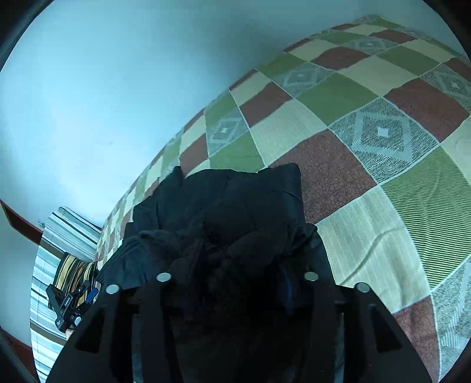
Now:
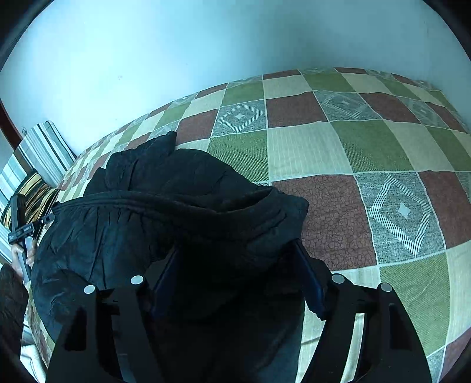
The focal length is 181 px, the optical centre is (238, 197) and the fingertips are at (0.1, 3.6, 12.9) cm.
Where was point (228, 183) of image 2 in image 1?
[232, 184]
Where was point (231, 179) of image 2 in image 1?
[234, 179]
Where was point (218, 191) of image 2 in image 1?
[227, 194]
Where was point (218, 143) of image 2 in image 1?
[217, 158]
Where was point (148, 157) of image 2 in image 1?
[165, 196]
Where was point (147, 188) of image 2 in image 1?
[172, 220]
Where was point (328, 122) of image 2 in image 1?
[293, 98]
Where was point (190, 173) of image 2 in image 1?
[201, 191]
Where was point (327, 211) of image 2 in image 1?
[317, 165]
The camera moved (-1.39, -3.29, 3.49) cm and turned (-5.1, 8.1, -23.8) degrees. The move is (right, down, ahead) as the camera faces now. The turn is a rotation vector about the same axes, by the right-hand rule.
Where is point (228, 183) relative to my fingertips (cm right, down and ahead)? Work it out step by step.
Same point in image 1: (232, 184)
Lens distortion: small
Without the rotation = (232, 184) rotated by (5.1, -8.1, 23.8) degrees = (216, 161)
Shift in y = 161 − 183 = -22 px
Pixels from centre = 161 − 197 = -36 px
Depth = (focal length × move down − pixels from centre × move ahead) / shift = (181 × (-3.29) − (-36) × 3.49) / (-22) = (-595.49 − (-125.64)) / (-22) = -469.85 / (-22) = 21.4 cm
Right of the camera = (x − centre x) × depth / focal length = (228 − 238) × 21.4 / 181 = -1.2 cm
Down from the camera = (y − centre y) × depth / focal length = (183 − 197) × 21.4 / 181 = -1.7 cm
Offset = (right, down, depth) − fingertips = (-1.2, -1.7, 21.4) − (0.1, 3.6, 12.9) = (-1.3, -5.3, 8.5) cm
If I closed now, would that point be between the fingertips? no
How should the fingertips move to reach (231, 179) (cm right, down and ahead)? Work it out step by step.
Same point in image 1: (234, 179)
Lens distortion: small
Without the rotation = (234, 179) rotated by (5.1, -8.1, 23.8) degrees = (220, 157)
Shift in y = 157 − 179 = -22 px
Pixels from centre = 157 − 197 = -40 px
Depth = (focal length × move down − pixels from centre × move ahead) / shift = (181 × (-3.29) − (-40) × 3.49) / (-22) = (-595.49 − (-139.6)) / (-22) = -455.89 / (-22) = 20.7 cm
Right of the camera = (x − centre x) × depth / focal length = (231 − 238) × 20.7 / 181 = -0.8 cm
Down from the camera = (y − centre y) × depth / focal length = (179 − 197) × 20.7 / 181 = -2.1 cm
Offset = (right, down, depth) − fingertips = (-0.8, -2.1, 20.7) − (0.1, 3.6, 12.9) = (-0.9, -5.7, 7.8) cm
If I closed now, would that point be between the fingertips? no
